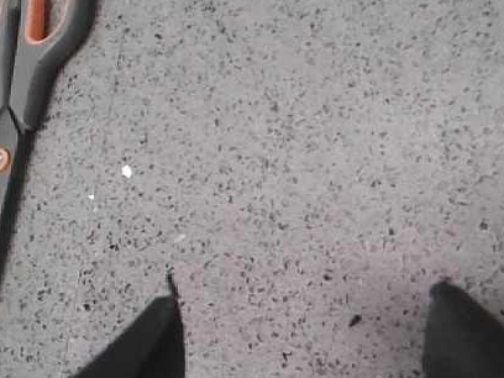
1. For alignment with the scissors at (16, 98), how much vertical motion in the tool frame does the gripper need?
0.6 cm up
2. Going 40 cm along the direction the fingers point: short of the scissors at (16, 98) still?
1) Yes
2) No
2
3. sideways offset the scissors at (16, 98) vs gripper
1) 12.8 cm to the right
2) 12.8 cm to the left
2
